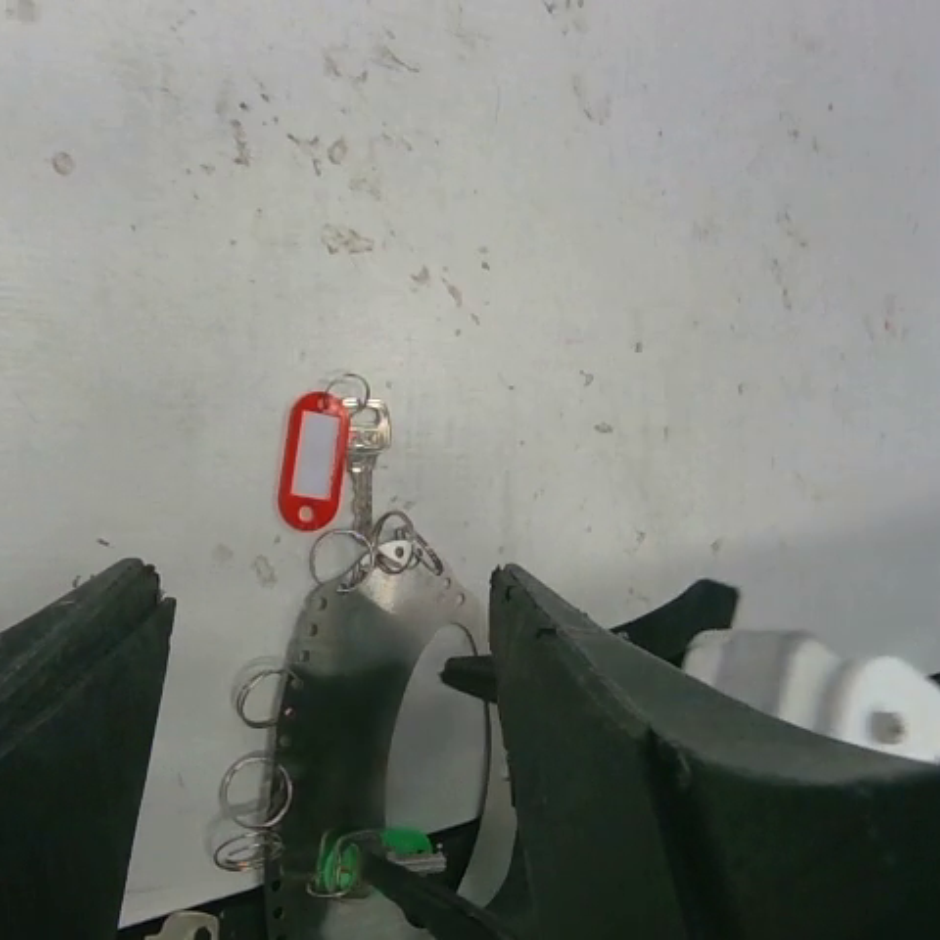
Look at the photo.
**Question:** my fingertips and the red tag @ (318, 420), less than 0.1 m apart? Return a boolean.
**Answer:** false

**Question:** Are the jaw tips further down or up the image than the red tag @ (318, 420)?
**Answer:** down

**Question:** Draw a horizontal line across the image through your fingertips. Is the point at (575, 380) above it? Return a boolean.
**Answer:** true

